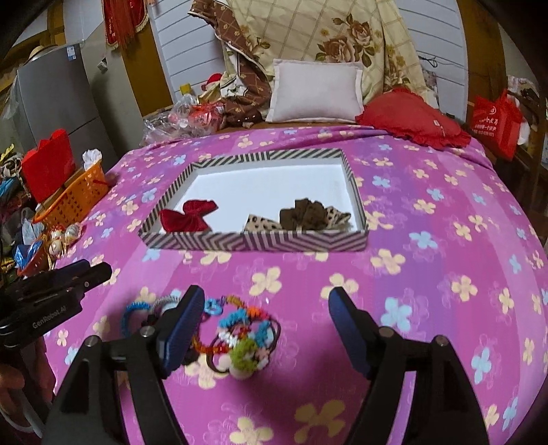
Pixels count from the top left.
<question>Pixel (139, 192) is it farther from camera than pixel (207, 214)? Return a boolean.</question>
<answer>true</answer>
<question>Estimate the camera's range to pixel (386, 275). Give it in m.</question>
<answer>around 0.21 meters</answer>
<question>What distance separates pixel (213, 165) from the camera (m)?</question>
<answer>around 0.43 meters</answer>
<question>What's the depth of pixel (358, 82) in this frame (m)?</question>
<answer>around 0.68 meters</answer>
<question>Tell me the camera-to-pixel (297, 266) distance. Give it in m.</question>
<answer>around 0.24 meters</answer>
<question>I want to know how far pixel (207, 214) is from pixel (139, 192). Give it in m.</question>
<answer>around 0.30 meters</answer>
